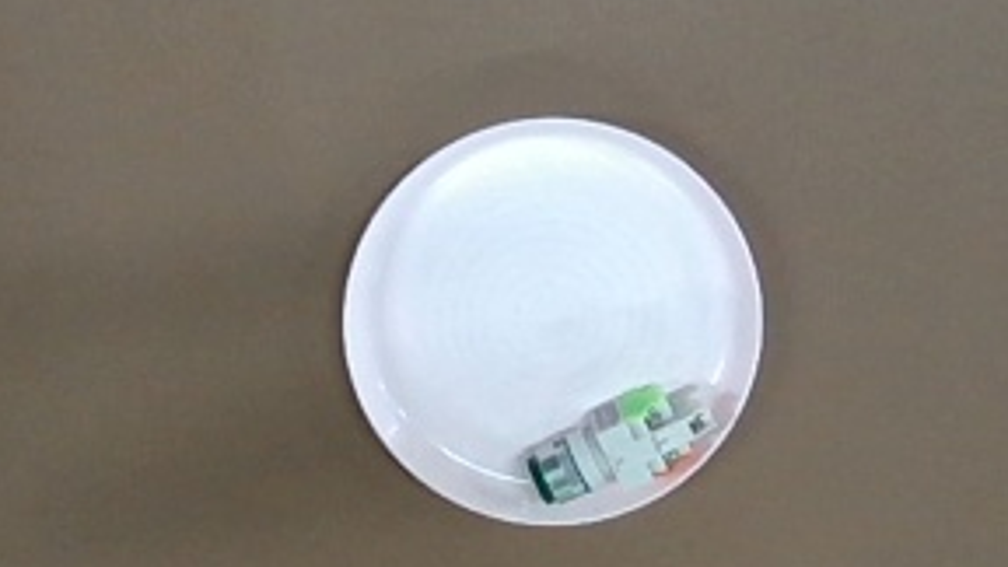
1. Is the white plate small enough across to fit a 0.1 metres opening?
no
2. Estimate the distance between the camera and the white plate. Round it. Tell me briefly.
About 0.61 metres.
